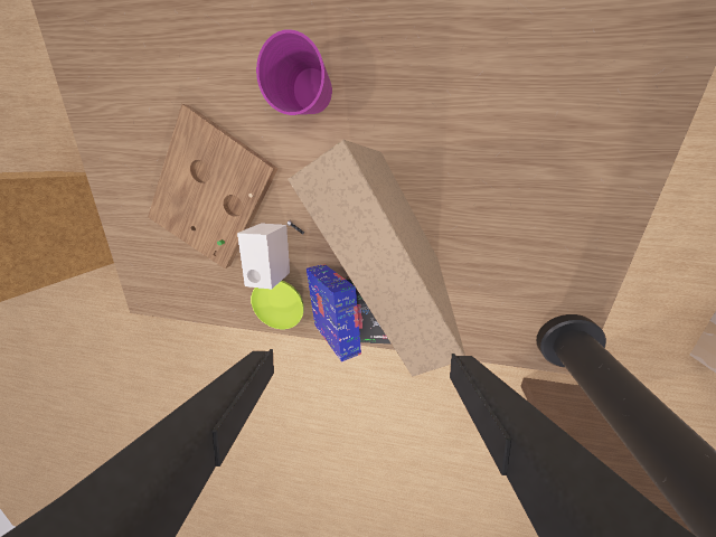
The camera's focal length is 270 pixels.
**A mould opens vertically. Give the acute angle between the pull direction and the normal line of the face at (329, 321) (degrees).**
52 degrees

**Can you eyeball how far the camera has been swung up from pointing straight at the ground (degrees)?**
24 degrees

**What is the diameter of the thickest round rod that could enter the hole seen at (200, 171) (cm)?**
3.5 cm

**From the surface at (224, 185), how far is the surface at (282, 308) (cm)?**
23.5 cm

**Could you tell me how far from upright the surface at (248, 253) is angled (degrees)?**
90 degrees

